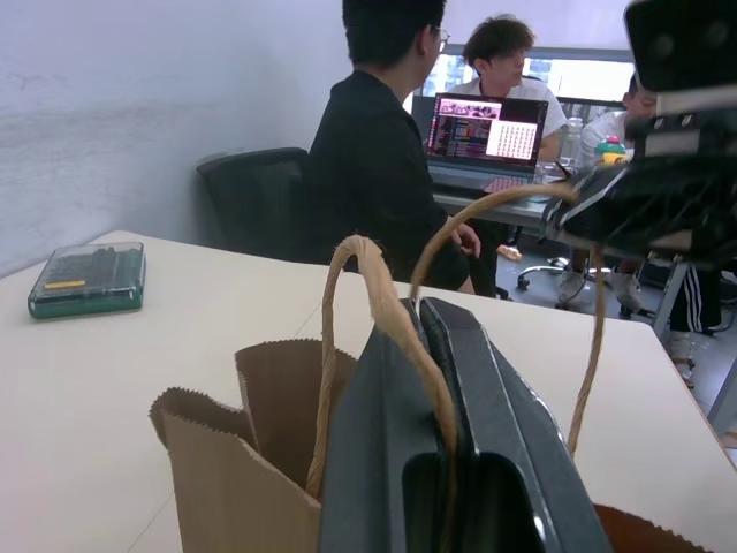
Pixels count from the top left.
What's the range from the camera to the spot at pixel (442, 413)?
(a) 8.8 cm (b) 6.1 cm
b
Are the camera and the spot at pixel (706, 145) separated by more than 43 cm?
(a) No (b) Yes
a
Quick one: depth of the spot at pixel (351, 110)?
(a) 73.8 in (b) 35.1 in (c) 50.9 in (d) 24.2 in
b
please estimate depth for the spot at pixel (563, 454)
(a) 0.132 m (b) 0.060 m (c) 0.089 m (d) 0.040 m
b
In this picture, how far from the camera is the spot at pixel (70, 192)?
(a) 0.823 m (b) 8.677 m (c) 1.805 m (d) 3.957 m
a
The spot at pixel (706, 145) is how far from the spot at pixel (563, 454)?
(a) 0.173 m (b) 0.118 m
a
